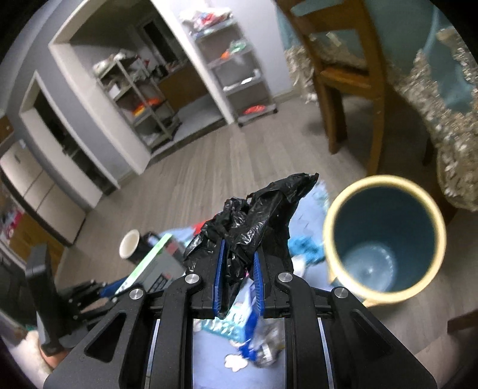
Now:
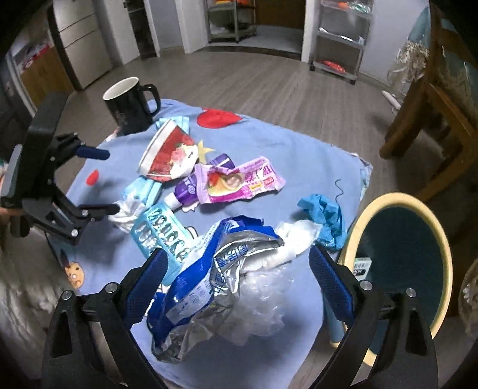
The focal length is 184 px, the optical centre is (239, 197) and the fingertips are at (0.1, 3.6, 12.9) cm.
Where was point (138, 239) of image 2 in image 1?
[209, 329]
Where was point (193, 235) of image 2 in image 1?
[240, 304]
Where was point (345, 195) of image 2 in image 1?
[311, 222]
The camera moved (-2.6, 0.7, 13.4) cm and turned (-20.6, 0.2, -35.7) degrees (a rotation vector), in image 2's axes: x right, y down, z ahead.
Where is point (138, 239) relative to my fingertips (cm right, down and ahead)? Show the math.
Match in image 1: (209, 329)
Lens distortion: too large to triangulate
Estimated depth: about 22.1 cm
Right of the camera: about -13.9 cm
Down from the camera: about 5.8 cm
Offset = (right, down, depth) - fingertips = (-13.9, 5.8, 22.1) - (0.1, 3.6, 12.9) = (-14.0, 2.2, 9.2) cm
If I closed now, would that point be between the fingertips? no
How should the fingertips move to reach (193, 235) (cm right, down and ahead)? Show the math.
Match in image 1: (240, 304)
Lens distortion: too large to triangulate
Estimated depth: about 23.0 cm
Right of the camera: about -5.9 cm
Down from the camera: about 4.9 cm
Offset = (right, down, depth) - fingertips = (-5.9, 4.9, 23.0) - (0.1, 3.6, 12.9) = (-6.0, 1.3, 10.1) cm
If I closed now, would that point be between the fingertips? no
